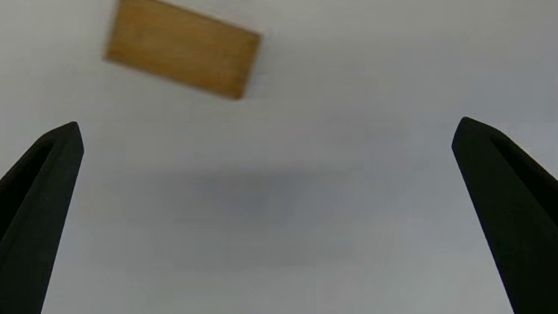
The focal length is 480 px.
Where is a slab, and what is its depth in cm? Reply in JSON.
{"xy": [182, 43], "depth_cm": 20.4}
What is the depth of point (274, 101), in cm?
23.2
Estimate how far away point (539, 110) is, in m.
0.25
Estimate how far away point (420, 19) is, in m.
0.23
